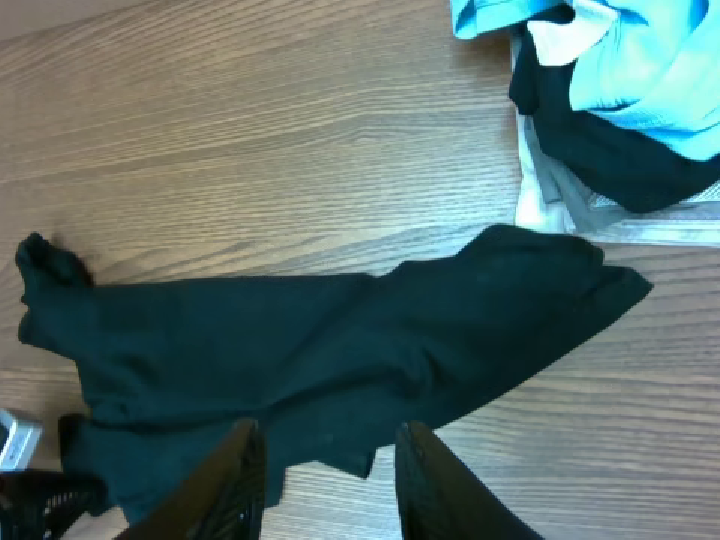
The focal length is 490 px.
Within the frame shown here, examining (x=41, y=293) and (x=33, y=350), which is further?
(x=33, y=350)

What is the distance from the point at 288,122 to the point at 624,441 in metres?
0.377

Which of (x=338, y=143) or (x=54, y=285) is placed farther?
(x=54, y=285)

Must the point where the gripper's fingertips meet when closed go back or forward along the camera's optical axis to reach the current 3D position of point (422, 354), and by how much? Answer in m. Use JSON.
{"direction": "forward", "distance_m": 0.291}

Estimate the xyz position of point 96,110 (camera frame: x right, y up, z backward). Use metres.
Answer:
(-0.280, 0.170, -0.497)

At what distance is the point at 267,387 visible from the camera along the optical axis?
430 millimetres

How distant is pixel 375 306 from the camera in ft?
1.308

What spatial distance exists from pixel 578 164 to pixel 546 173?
0.054 meters

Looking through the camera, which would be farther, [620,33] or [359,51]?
[359,51]

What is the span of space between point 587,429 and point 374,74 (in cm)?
33.5

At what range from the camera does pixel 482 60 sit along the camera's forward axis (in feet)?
1.319

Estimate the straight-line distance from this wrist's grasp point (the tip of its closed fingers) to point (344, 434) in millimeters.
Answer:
338

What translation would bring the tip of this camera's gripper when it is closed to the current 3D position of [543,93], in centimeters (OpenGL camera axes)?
(10.7, 13.2, -17.9)

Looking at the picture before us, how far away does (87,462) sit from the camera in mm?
461

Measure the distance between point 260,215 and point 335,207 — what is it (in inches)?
2.87

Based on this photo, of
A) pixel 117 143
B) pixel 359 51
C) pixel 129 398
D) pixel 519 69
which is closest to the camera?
pixel 519 69

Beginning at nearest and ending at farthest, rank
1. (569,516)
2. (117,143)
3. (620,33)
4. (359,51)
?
(620,33) < (569,516) < (359,51) < (117,143)

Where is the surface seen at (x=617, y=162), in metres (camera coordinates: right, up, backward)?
(0.140, 0.059, -0.274)

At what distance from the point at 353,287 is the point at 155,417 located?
0.237m

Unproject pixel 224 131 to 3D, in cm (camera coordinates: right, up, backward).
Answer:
(-13.1, 13.3, -45.9)

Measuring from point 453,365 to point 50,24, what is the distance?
54.9 cm

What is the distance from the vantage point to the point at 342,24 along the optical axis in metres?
0.432

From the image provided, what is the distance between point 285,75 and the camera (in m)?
0.445

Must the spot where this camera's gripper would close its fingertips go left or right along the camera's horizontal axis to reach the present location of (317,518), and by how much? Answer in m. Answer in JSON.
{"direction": "left", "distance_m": 0.032}

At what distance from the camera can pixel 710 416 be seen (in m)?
0.359

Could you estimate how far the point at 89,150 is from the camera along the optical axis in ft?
1.638

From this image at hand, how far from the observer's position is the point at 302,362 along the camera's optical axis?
1.361 ft
